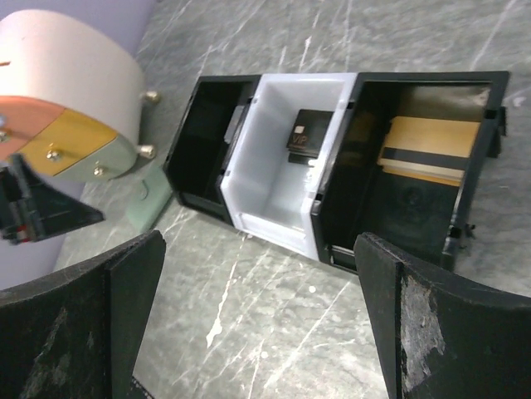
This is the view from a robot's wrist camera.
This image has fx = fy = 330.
how far forward must the claw go to be level with the gold card seen at x=431, y=137
a: 16.2 cm b: 9.7 cm
a
Along the direction of approach, how far does the three-compartment tray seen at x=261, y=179 lie ahead of the tips?
a: 8.8 cm b: 19.1 cm
b
Camera-to-black card seen at x=309, y=133 range?
a: 154.8 cm b: 39.8 cm c: 78.5 cm
b
Is the black card seen at x=309, y=133 leftward or rightward of the gripper?
a: left b: right
b
Compute the lateral displacement of the three-compartment tray from the center of the fingertips.
left by 1.0 cm
teleop check: sideways distance from claw to the gold card seen at x=431, y=137?
a: left by 15.7 cm b: right by 15.7 cm
b
